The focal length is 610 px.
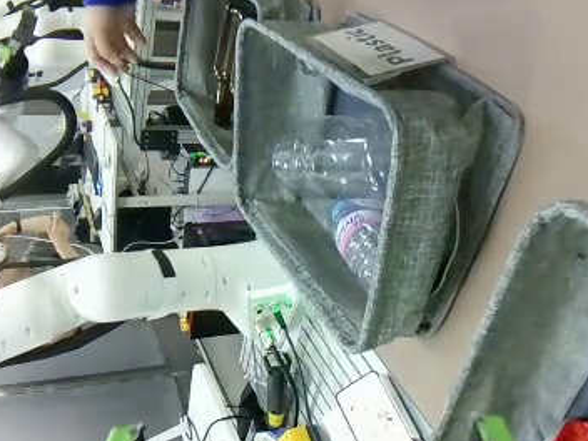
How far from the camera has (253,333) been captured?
1064mm

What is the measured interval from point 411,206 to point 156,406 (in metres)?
3.554

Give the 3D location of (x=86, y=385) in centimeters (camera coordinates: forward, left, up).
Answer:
(357.7, 132.3, -102.8)

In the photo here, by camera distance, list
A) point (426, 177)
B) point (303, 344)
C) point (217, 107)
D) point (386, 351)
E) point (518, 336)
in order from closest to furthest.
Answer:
point (518, 336), point (426, 177), point (386, 351), point (217, 107), point (303, 344)

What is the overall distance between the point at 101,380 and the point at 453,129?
12.115 ft

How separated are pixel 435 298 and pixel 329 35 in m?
0.248

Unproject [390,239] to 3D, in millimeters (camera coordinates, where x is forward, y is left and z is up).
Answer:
(415, -66, -13)

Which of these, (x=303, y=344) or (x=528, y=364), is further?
(x=303, y=344)

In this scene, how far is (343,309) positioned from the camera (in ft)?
1.728

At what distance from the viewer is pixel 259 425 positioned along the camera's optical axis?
1184 mm

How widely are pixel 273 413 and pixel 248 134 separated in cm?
64.5

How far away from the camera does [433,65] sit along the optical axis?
0.479 metres

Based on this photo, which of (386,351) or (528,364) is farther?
(386,351)

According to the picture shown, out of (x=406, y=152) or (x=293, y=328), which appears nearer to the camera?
(x=406, y=152)

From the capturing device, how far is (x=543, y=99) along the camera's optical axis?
15.60 inches

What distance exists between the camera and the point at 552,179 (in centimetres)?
39.5

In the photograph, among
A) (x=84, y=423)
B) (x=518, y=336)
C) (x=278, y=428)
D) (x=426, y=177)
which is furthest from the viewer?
(x=84, y=423)

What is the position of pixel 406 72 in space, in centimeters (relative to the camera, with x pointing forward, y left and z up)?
(47.7, -9.1, 12.1)

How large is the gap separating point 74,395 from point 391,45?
3.537 metres

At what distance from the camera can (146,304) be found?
93.6 centimetres

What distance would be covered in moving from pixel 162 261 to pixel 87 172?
2.218 metres

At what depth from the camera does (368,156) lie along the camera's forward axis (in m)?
0.597

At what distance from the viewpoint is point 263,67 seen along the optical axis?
2.041ft
